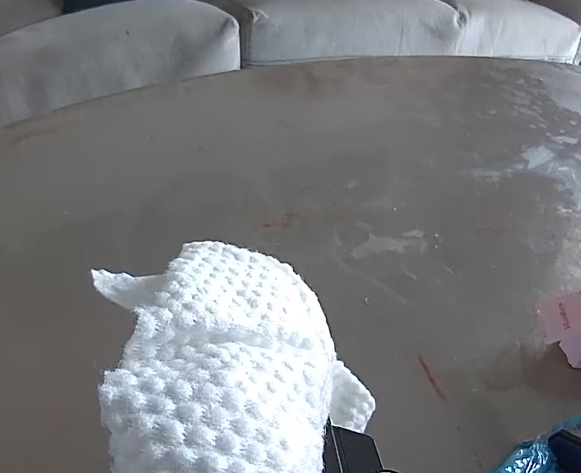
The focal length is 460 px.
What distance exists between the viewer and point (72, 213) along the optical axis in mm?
306

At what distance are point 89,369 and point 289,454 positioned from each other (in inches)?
6.75

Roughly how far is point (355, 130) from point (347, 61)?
232mm

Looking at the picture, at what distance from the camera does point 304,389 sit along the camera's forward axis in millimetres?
77

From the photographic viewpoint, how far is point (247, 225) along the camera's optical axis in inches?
11.42

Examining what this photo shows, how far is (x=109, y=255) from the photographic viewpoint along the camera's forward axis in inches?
10.54

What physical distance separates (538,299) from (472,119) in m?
0.260

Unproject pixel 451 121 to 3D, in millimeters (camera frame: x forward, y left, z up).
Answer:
(432, -162, 117)

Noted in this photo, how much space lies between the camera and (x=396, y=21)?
1233 mm

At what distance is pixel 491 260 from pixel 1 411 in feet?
0.941

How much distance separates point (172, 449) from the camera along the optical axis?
58 millimetres

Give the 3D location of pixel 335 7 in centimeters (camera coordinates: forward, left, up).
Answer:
(116.6, -12.9, 64.1)

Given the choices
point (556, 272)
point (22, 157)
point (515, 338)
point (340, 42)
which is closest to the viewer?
point (515, 338)

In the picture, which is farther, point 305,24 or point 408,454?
point 305,24

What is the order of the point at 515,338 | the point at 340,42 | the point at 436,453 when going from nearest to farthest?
the point at 436,453, the point at 515,338, the point at 340,42

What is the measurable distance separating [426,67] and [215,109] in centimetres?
31.2

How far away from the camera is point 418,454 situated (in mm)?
169

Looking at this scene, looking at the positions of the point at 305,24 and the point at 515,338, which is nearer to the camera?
the point at 515,338

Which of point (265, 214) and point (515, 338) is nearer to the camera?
point (515, 338)

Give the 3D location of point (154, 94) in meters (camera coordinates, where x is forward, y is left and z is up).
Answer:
(0.491, 0.152, 0.164)

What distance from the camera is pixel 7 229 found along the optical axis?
294 mm

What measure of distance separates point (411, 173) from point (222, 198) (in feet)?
0.477

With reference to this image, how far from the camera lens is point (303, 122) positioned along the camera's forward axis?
417 mm
